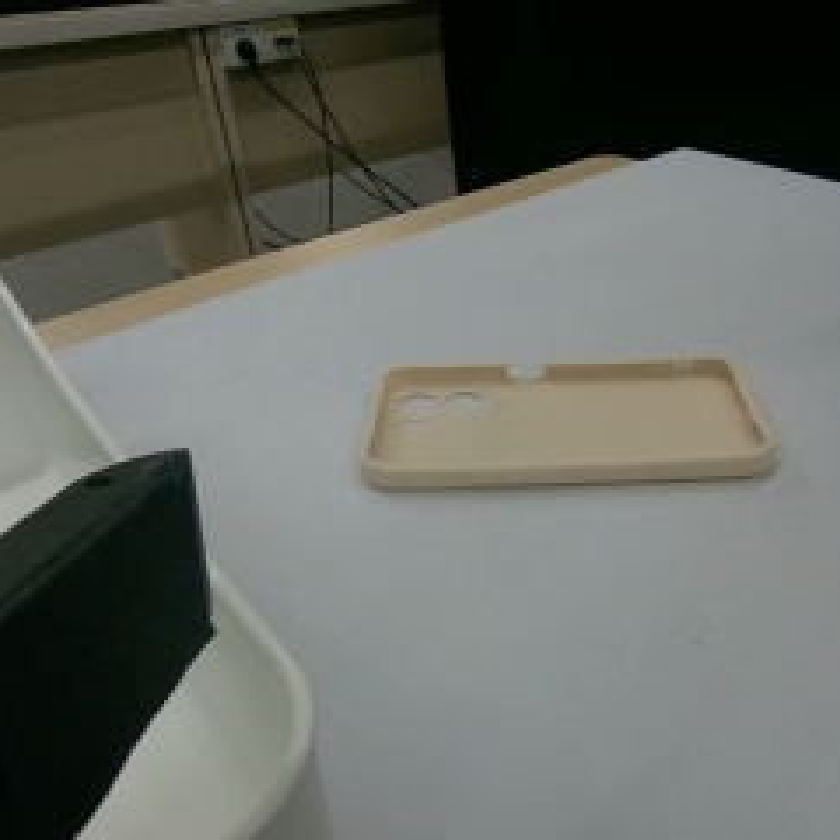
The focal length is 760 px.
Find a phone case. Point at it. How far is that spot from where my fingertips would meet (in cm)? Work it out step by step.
Where the fingertips would meet: at (576, 470), depth ≈ 11.4 cm
Phone case: at (568, 421), depth ≈ 34.7 cm
Ahead = object depth - fingertip depth = 34.7 - 11.4 = 23.3 cm
Right of the fingertips ≈ 1.6 cm
Down from the fingertips ≈ -0.7 cm
Straight-line distance = sqrt(ahead^2 + right^2 + down^2) = sqrt(23.3^2 + 1.6^2 + (-0.7)^2) = 23.4 cm
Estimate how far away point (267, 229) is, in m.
1.813
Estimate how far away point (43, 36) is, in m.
1.323
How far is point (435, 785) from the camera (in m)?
0.201
